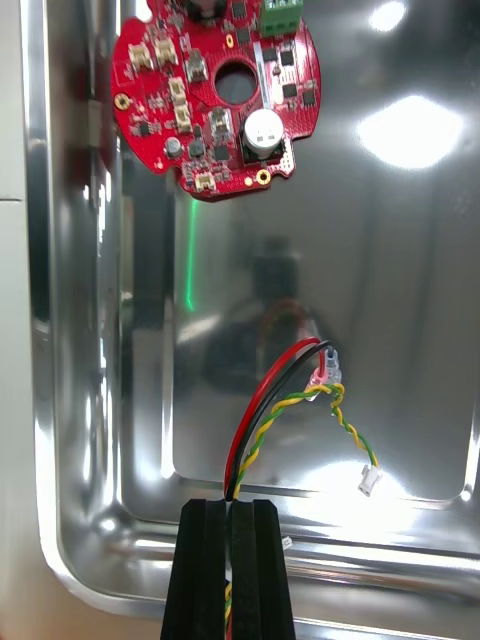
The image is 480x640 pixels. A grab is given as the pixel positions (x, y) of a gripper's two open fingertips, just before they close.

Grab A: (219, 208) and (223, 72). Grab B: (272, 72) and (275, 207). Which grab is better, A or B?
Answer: B

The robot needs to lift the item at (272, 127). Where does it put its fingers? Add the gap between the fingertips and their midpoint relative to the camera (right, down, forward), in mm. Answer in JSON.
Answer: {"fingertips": [[218, 124], [300, 156]], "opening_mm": 38, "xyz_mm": [12, -76, 167]}

